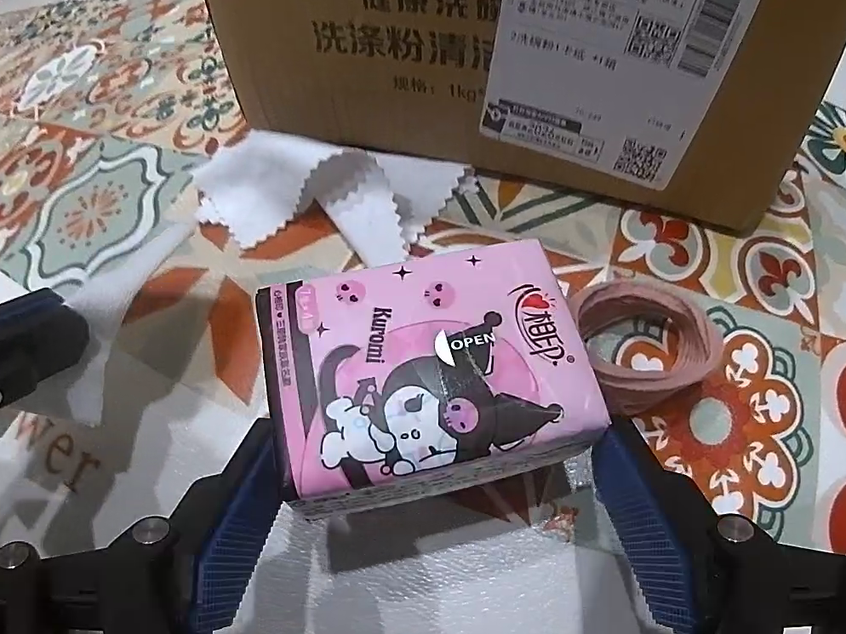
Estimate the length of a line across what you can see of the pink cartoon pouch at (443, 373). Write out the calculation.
Actual span ≈ 6.8 cm
Edges: (270, 405), (583, 348)
Apparent span = √((583 - 270)² + (405 - 348)²) = 318 px
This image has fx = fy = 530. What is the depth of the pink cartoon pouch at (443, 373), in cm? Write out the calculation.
Depth = focal length · actual span / apparent span = 530 · 6.8 / 318 = 11.3 cm
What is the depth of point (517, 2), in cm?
14.7
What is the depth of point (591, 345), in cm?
16.7
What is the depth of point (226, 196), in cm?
20.8
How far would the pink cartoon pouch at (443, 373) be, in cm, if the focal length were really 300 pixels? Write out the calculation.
Depth = focal length · actual span / apparent span = 300 · 6.8 / 318 = 6.4 cm
